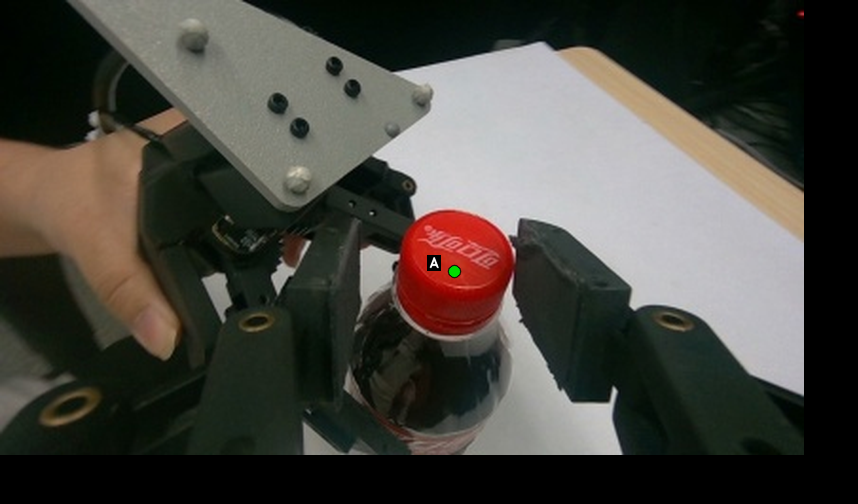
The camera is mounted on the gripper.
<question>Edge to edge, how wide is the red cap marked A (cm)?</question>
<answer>3</answer>
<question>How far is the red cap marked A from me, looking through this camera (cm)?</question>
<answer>11</answer>
